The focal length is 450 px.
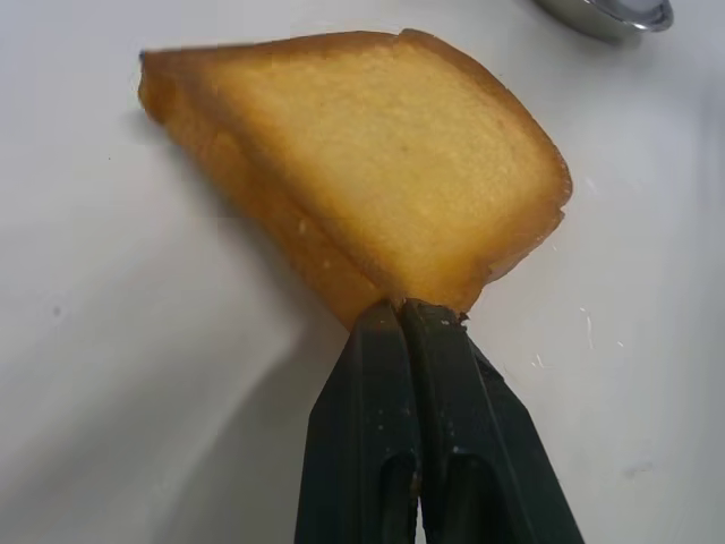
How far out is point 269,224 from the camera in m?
0.114

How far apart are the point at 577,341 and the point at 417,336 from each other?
100 mm

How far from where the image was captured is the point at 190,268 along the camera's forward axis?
0.114 meters

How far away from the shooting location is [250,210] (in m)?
0.116

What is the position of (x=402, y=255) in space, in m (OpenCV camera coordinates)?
(0.010, -0.005, 0.106)

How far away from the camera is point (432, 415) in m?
0.064

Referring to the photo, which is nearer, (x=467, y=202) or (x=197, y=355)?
(x=197, y=355)

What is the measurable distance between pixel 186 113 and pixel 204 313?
5.2 cm

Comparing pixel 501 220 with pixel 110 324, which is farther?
pixel 501 220

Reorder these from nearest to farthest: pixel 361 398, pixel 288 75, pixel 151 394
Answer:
1. pixel 361 398
2. pixel 151 394
3. pixel 288 75

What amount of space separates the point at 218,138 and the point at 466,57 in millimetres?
109

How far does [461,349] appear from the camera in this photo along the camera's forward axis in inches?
2.91

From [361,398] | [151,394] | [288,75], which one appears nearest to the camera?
[361,398]

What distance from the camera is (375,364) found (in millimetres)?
70

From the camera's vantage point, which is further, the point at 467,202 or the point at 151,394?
the point at 467,202

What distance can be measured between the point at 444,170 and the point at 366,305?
0.054 metres

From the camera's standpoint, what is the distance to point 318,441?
0.063 metres

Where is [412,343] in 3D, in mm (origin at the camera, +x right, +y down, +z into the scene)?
(9, 12, 79)

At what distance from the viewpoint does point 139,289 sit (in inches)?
4.30

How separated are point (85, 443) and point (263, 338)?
43 mm

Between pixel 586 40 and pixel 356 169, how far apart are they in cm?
25.8

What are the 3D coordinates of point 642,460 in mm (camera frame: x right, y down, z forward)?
(90, 59, 142)

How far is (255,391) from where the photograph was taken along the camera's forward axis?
0.352ft
